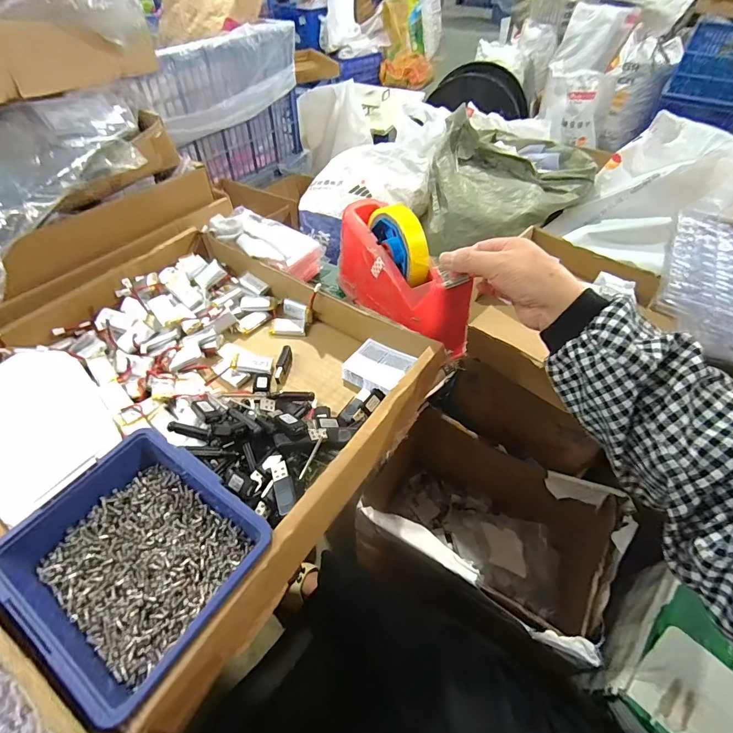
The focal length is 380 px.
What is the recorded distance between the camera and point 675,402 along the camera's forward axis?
258 mm

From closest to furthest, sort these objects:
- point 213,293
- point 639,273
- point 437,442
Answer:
point 213,293 < point 639,273 < point 437,442

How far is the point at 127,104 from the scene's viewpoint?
481mm

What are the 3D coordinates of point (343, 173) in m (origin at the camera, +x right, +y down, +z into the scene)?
(-0.071, -0.600, 1.190)

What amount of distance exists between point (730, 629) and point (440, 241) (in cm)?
120.7

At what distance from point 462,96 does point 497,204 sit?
1.106 m

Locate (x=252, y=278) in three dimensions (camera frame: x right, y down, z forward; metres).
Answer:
(-0.146, -0.113, 0.489)

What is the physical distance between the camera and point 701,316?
0.576 m

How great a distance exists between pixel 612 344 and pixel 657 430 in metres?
0.066

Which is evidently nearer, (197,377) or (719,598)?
(719,598)

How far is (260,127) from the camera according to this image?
4.672 ft

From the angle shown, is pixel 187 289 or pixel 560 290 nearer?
pixel 560 290

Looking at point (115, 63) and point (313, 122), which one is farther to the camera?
point (313, 122)

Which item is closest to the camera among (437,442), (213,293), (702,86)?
(213,293)

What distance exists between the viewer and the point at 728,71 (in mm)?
1832

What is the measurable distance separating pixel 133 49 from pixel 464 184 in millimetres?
928

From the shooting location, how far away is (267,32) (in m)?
1.258

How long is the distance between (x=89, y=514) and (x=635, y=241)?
1.254 meters

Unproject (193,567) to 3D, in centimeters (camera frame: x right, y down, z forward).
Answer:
(-12.1, 14.1, 26.7)

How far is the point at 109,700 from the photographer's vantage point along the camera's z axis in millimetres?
208

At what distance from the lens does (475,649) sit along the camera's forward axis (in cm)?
47.2

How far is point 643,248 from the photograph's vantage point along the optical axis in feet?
3.298

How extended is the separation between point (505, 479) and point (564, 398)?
1.916ft
